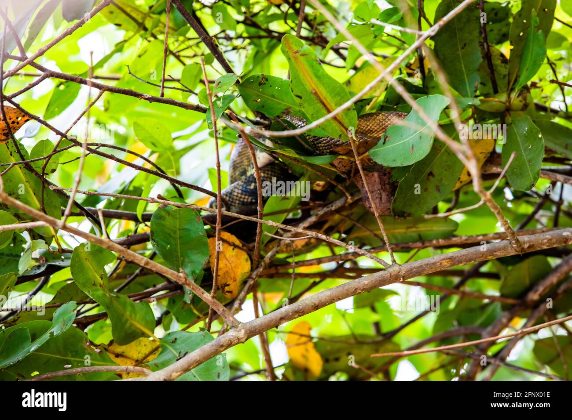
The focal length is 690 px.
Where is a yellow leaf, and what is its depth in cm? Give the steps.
Pixel: (229, 264)
Opposite edges: (223, 232), (235, 297)
Size in pixels = sqrt((235 - 223)**2 + (297 - 232)**2) = 66 px
Real size ~ 6.4 cm
Depth = focal length * real size / size in pixels = 690 * 6.4 / 66 = 66.9 cm
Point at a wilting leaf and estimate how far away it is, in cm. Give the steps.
Pixel: (316, 88)
Opposite edges: (284, 36), (347, 138)
Size in pixels = sqrt((347 - 284)**2 + (138 - 36)**2) = 120 px
Real size ~ 10.2 cm
Depth = focal length * real size / size in pixels = 690 * 10.2 / 120 = 58.6 cm
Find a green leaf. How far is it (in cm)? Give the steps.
Pixel: (404, 229)
Opposite edges: (351, 232), (457, 226)
Size in pixels = sqrt((457 - 351)**2 + (232 - 226)**2) = 106 px
Real size ~ 11.7 cm
Depth = focal length * real size / size in pixels = 690 * 11.7 / 106 = 76.2 cm
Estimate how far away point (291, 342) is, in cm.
85.3
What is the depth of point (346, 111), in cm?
59.7
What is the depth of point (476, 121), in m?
0.691
